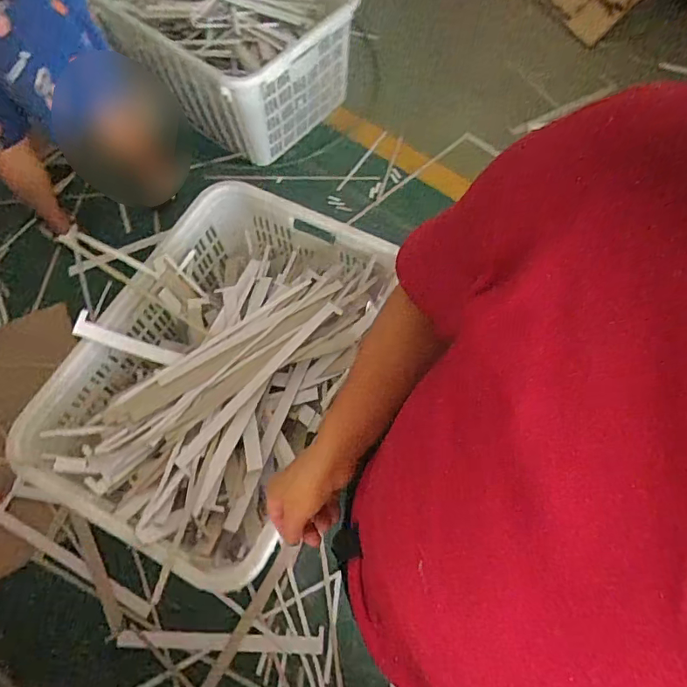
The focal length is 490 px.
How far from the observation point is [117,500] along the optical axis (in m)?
1.022

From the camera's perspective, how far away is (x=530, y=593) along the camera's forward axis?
27.8cm

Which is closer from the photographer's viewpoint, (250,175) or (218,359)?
(218,359)

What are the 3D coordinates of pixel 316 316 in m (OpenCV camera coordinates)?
(-0.065, -0.065, 1.201)

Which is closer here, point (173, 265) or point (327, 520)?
point (327, 520)

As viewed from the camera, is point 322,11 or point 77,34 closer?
point 77,34

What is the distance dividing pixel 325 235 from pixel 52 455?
0.804 m

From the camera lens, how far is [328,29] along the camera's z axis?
1480 mm

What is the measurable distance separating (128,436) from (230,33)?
131.3cm

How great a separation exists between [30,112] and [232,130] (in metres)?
0.620

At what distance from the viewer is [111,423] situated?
110.6cm

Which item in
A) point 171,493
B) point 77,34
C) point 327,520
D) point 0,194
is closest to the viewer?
point 327,520

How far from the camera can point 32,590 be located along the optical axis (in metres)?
1.236

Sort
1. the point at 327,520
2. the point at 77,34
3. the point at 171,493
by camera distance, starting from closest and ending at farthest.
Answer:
the point at 327,520 → the point at 171,493 → the point at 77,34

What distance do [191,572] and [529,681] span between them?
0.755 meters

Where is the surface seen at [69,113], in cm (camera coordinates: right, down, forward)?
(-74.4, -62.5, 133.8)

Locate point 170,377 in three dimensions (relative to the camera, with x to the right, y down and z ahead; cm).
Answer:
(-40.8, 7.9, 116.0)

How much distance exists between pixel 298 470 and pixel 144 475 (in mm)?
701

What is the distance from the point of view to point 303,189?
1.791m

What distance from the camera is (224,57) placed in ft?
5.116

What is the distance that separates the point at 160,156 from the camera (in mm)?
1627

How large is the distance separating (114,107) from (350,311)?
35.38 inches

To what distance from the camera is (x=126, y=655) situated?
1.227 metres
